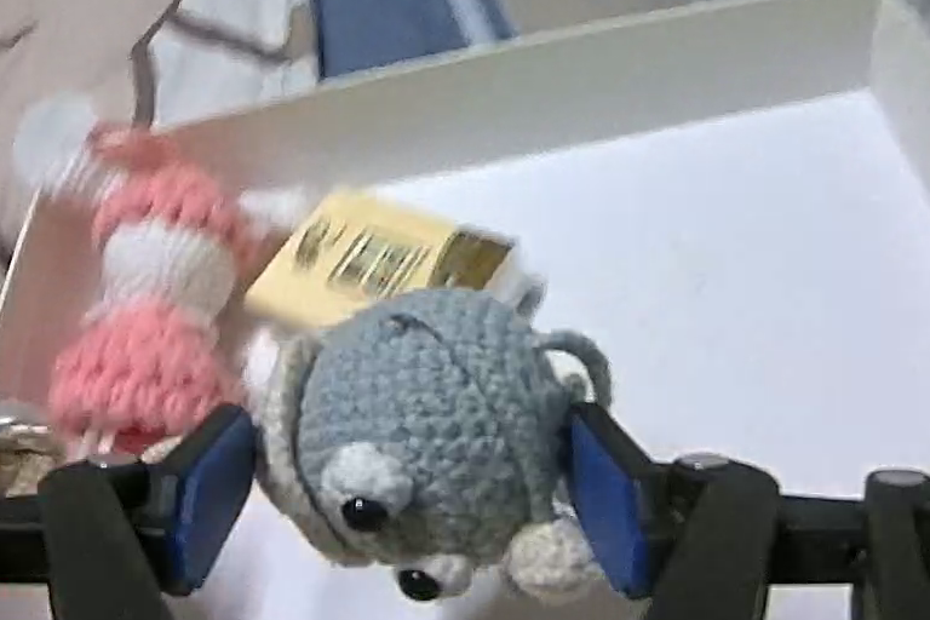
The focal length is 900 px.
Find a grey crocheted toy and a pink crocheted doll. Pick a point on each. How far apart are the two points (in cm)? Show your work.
Grey crocheted toy: at (412, 428), depth ≈ 12.2 cm
Pink crocheted doll: at (143, 373), depth ≈ 24.8 cm
Difference in the image plane ≈ 8.0 cm
Depth difference = 24.8 − 12.2 = 12.6 cm
Distance = √(difference in the image plane² + depth difference²) = √(8.0² + 12.6²) = 14.9 cm
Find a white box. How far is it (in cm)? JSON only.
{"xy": [816, 269], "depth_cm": 26.9}
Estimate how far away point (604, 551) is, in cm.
10.7
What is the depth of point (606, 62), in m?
0.30
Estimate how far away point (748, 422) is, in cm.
24.2
